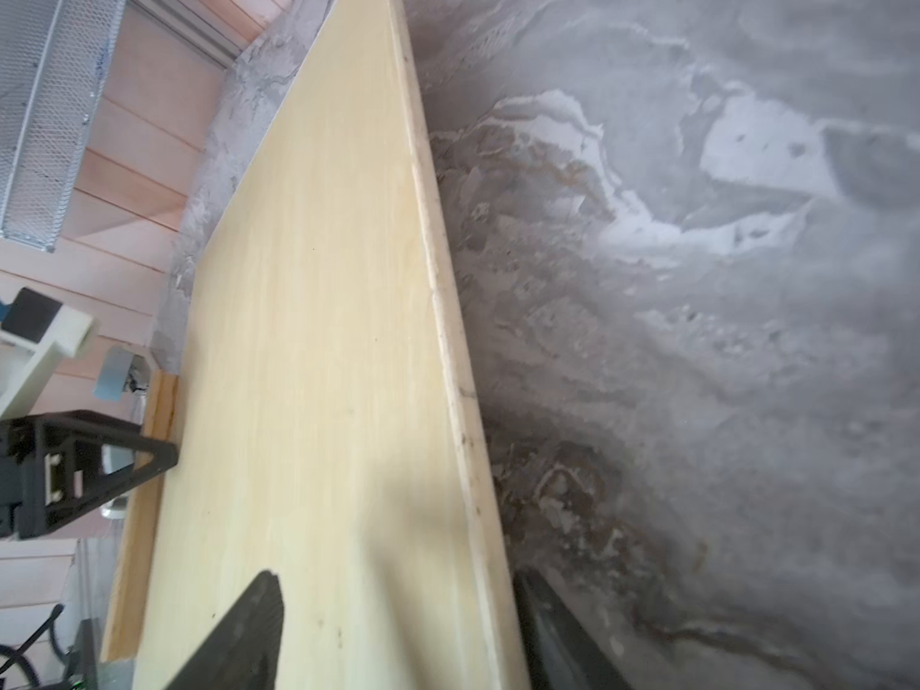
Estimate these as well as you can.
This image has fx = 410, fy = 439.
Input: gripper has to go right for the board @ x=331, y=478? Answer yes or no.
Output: No
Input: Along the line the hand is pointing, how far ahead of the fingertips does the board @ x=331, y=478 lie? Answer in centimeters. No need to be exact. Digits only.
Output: 4
